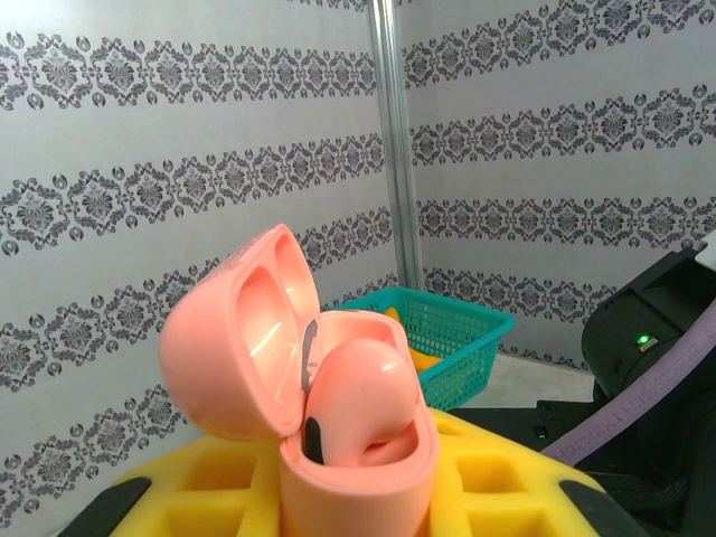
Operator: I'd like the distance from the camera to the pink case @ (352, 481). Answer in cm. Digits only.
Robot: 5.1
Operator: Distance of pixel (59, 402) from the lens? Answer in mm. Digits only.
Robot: 474
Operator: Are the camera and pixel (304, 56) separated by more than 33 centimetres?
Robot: Yes.
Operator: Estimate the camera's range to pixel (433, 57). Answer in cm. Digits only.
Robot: 72.9
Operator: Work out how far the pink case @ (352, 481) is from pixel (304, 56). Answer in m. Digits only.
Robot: 0.714
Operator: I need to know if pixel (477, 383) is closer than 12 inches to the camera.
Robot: No.
